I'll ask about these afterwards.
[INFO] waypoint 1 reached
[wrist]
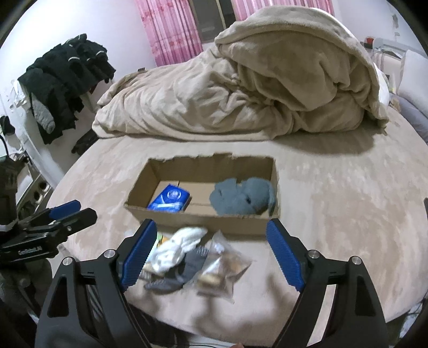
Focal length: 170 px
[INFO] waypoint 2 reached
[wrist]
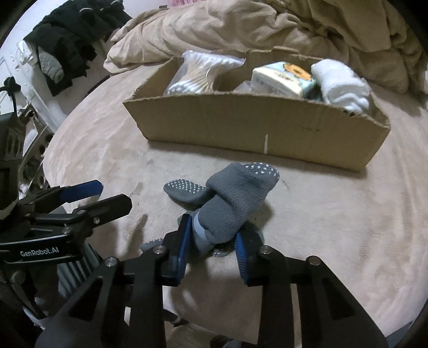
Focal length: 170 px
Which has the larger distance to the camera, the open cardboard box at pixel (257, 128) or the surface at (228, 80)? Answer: The surface at (228, 80).
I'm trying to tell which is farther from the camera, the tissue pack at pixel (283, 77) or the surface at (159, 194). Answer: The surface at (159, 194).
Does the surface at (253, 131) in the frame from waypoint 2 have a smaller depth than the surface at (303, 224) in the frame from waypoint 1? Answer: Yes.
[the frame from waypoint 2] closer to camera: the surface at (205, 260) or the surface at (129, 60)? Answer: The surface at (205, 260).
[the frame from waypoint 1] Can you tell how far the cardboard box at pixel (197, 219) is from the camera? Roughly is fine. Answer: 23 cm.
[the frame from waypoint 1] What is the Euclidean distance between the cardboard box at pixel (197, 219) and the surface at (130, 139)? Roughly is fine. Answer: 54 cm.
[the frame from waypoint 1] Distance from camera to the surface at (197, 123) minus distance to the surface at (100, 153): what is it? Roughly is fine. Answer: -14 cm.
